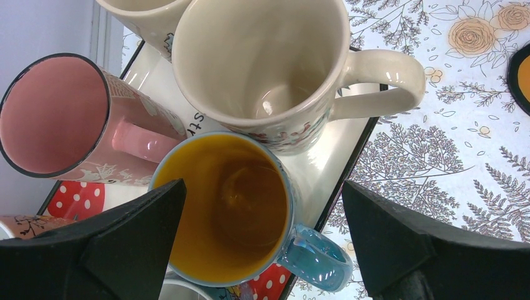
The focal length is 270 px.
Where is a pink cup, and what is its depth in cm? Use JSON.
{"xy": [87, 131], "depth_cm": 22.2}
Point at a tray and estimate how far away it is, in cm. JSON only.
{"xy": [320, 167], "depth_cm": 25.2}
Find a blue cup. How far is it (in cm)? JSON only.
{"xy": [217, 159], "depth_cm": 20.3}
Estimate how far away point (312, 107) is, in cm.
13.0
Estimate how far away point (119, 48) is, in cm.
33.8
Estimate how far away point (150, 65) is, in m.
0.31
